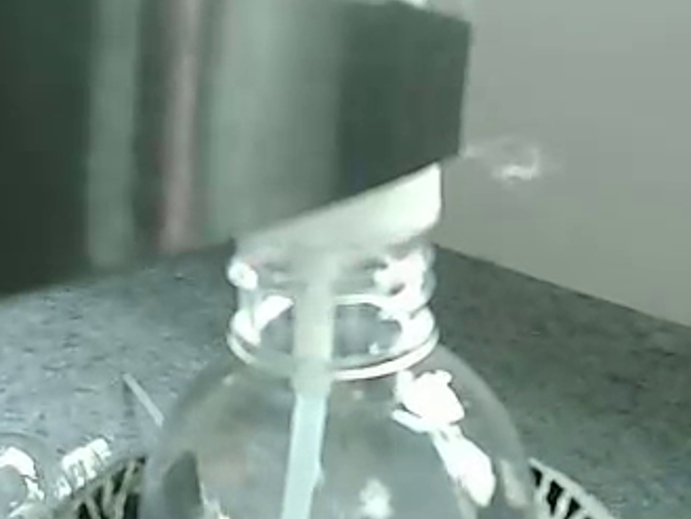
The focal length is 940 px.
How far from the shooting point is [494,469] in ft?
0.342

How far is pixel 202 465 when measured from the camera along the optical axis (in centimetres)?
10.3

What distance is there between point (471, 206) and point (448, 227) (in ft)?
0.060

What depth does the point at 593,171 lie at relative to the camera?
457 millimetres

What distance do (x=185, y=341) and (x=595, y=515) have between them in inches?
11.78

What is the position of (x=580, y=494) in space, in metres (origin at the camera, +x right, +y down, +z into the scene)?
(0.027, 0.027, 0.110)

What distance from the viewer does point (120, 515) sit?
0.355 ft

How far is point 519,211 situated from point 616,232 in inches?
1.92

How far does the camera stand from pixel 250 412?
100 millimetres

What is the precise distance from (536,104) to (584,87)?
0.025 m

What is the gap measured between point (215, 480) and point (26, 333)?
0.987 feet

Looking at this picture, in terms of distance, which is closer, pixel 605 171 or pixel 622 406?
pixel 622 406

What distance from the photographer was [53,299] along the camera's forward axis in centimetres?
40.7

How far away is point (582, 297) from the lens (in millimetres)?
469

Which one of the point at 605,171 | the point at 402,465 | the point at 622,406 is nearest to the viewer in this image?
the point at 402,465

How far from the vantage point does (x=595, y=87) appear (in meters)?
0.445

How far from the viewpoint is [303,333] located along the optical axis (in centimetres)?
9.6

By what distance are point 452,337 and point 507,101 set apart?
0.126 meters

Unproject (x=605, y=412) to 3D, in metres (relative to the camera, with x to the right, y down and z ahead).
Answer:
(0.104, 0.061, 0.380)

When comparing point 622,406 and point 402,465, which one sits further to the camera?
point 622,406

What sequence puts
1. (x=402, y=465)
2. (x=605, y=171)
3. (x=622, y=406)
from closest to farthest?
(x=402, y=465) → (x=622, y=406) → (x=605, y=171)

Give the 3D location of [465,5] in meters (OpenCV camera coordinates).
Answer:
(0.058, -0.123, 0.464)

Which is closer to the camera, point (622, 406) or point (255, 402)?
point (255, 402)
